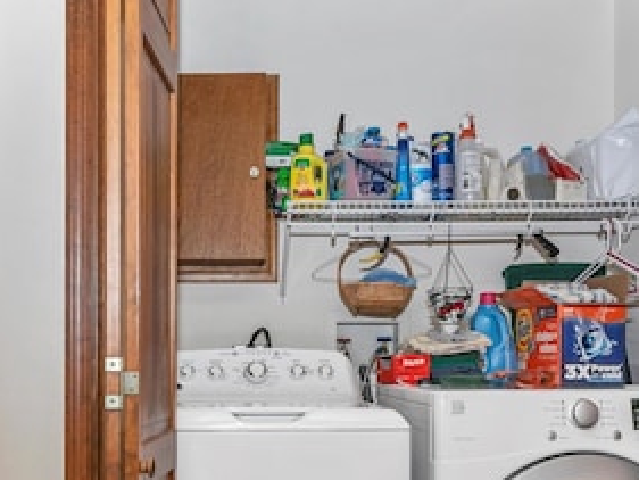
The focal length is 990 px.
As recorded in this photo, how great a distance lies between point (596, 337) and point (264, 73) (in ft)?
4.61

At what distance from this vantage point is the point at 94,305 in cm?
206

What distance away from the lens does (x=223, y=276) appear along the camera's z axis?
3.18 meters

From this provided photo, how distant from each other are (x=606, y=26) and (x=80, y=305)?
7.13 ft

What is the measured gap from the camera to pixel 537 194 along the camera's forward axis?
3.11m

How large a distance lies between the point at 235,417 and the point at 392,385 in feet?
2.23

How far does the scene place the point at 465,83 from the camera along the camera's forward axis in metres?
3.38

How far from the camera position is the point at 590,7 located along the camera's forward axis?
3441 millimetres

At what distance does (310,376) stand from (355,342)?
1.41 ft

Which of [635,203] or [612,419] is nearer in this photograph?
[612,419]

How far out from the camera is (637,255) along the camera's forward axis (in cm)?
315

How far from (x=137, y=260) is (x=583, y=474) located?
1.21m

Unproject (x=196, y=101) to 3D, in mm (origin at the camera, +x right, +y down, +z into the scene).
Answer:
(-391, -434, 3159)

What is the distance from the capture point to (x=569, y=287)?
8.84 feet

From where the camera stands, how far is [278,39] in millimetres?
3351

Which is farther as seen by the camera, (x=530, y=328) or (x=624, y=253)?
(x=624, y=253)

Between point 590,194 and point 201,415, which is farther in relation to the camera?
point 590,194

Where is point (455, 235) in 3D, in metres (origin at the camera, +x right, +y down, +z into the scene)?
(0.44, -0.01, 3.29)

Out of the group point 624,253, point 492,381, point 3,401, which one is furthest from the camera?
point 624,253

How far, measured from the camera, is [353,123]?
335 cm

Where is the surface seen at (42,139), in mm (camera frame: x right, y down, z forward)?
(-592, -212, 2100)

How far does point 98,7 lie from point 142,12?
1.30ft

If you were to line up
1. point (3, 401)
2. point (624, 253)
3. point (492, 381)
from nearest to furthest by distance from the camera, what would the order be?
point (3, 401), point (492, 381), point (624, 253)
